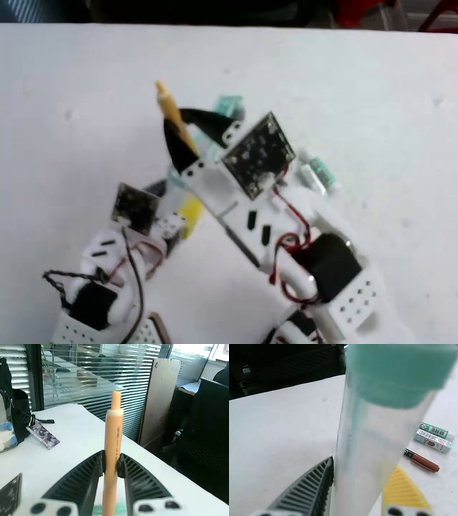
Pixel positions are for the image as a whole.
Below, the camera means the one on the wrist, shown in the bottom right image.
Edge to edge, how wide is the brown pen at (422,461)? (in inches) Tell me briefly.
Close to 0.5 inches.
